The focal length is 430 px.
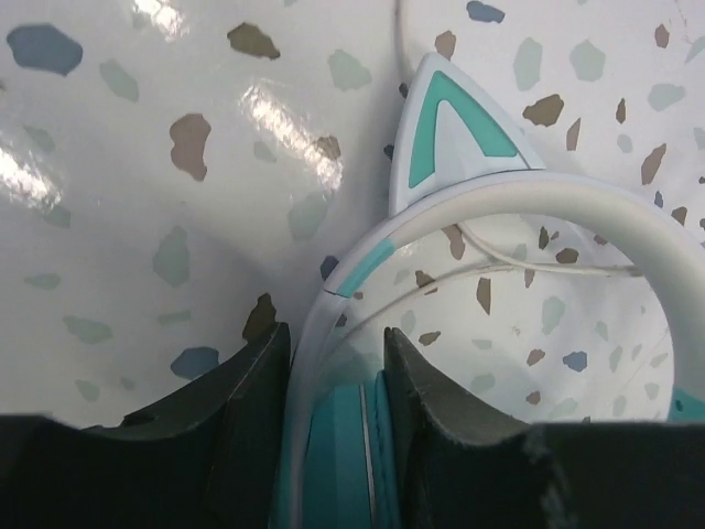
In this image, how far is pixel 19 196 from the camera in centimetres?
11.5

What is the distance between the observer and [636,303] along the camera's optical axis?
0.23 m

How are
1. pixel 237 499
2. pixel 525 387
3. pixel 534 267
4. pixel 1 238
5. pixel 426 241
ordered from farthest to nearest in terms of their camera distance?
pixel 525 387 > pixel 534 267 > pixel 426 241 > pixel 1 238 > pixel 237 499

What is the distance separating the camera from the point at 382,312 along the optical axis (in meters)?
0.17

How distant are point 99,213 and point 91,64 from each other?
0.130 feet

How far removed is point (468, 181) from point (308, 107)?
0.06 metres

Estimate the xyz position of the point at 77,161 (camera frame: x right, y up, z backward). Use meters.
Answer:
(-0.078, 0.029, -0.117)

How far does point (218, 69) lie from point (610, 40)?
6.07 inches

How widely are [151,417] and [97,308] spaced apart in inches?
2.79

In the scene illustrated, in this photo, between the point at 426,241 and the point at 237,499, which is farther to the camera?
the point at 426,241

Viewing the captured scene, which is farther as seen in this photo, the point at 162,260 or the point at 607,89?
the point at 607,89

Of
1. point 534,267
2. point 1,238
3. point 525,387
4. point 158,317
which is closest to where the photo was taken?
point 1,238

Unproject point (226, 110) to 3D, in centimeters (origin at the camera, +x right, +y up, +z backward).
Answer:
(-4.0, 4.7, -12.7)

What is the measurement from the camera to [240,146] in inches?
5.19

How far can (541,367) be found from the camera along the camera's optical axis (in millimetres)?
211

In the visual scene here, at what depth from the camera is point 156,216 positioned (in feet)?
0.42

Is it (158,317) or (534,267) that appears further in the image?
(534,267)

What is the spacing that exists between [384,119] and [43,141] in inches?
3.94

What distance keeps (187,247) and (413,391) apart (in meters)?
0.09

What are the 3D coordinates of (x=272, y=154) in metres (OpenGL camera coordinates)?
(-0.028, 0.036, -0.136)

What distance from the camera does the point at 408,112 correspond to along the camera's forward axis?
13.0 cm

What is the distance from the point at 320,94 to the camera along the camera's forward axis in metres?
0.14

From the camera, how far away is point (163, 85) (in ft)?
0.39
